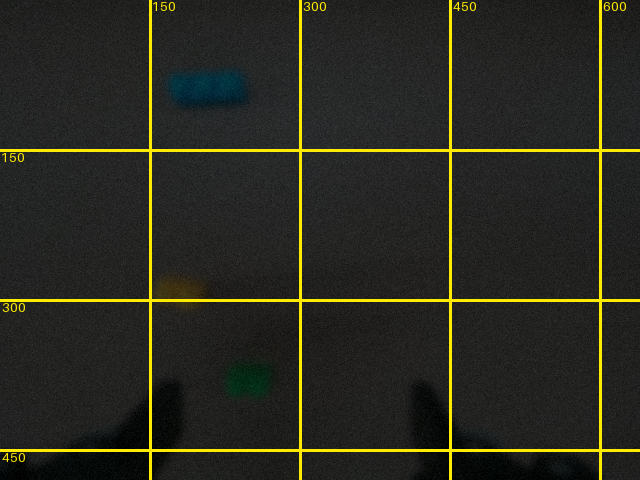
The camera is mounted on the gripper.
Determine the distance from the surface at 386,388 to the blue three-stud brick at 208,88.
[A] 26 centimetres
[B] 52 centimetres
B
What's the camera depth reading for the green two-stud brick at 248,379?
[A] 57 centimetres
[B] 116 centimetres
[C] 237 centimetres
A
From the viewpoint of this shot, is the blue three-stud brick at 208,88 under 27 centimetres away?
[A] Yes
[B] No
B
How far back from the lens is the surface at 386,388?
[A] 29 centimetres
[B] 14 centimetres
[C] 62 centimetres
C
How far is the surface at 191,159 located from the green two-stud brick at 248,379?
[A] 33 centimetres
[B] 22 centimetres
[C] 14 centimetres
A
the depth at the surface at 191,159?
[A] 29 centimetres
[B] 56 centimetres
B
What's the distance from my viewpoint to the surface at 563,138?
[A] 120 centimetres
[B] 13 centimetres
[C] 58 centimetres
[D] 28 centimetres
C
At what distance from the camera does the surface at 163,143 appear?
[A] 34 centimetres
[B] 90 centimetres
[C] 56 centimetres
C
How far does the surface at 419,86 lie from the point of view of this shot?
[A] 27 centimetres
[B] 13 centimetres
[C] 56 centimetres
C
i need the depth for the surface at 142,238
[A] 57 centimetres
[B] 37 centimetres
A
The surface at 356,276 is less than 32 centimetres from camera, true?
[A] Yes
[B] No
B
